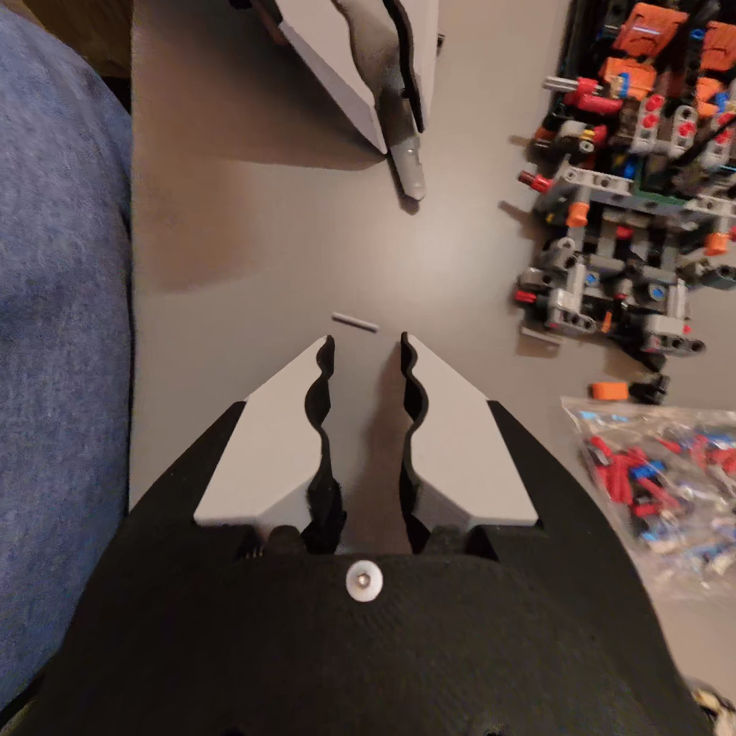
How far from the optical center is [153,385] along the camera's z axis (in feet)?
0.50

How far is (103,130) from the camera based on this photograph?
15.2 centimetres

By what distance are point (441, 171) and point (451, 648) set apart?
193 mm

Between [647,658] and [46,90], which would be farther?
[46,90]

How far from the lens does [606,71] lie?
153 mm

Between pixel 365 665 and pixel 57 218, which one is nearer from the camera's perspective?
pixel 365 665

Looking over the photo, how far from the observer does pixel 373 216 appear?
0.537 ft

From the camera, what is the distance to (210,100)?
16.5 centimetres

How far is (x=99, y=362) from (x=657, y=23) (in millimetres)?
293

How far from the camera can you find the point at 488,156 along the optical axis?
0.553 ft

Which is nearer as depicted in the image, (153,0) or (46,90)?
(46,90)

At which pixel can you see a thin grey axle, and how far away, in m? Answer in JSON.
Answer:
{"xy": [354, 322], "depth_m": 0.157}

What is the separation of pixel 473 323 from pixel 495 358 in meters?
0.02

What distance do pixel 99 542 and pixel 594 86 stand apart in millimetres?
308

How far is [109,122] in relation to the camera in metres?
0.16

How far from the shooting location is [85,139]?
13.8cm

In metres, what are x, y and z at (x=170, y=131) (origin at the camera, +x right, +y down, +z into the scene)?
(-0.104, -0.125, 0.162)

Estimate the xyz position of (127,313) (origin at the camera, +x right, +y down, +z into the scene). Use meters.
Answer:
(-0.117, -0.026, 0.150)
